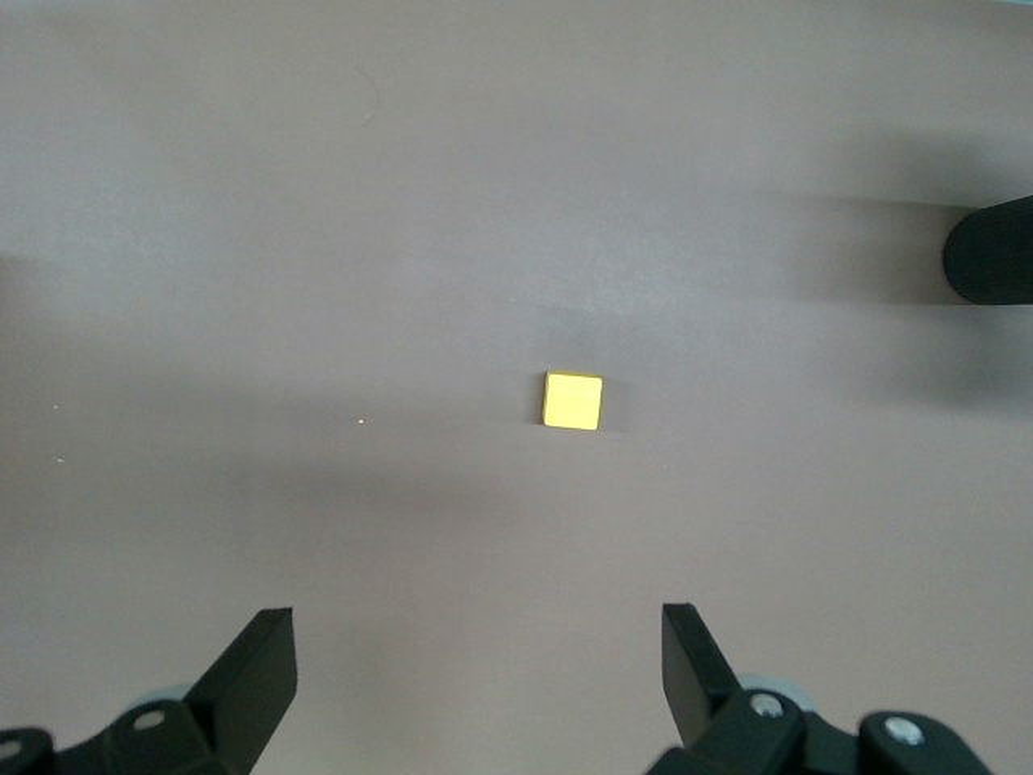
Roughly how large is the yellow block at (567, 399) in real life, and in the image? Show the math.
Physical span ≈ 5.1 cm
Opposite edges: (544, 398), (599, 402)
Span in pixels = √((599 - 544)² + (402 - 398)²) = 55 px
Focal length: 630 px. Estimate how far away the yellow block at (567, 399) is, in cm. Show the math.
Distance = focal length · physical span / span in pixels = 630 · 5.1 / 55 = 58.4 cm
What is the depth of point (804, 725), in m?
0.10
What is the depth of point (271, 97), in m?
0.60
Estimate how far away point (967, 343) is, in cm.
62.5
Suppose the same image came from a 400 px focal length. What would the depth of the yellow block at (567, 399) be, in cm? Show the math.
Distance = focal length · physical span / span in pixels = 400 · 5.1 / 55 = 37.1 cm
